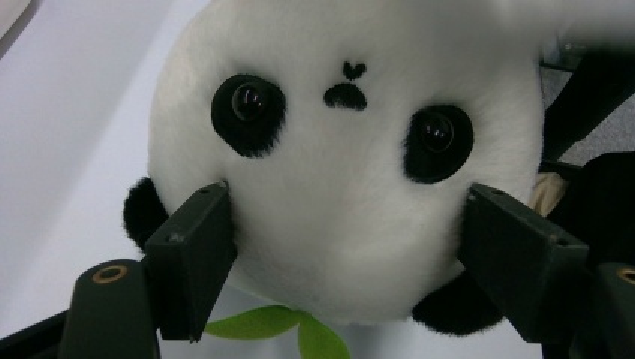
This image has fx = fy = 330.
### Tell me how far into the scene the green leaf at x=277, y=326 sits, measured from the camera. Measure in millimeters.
151

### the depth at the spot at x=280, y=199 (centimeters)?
8.8

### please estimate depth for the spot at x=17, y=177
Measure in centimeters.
17.4

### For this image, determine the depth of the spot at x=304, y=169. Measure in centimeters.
9.4

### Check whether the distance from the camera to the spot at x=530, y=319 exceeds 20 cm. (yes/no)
no

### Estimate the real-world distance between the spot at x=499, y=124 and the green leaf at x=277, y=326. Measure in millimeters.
125

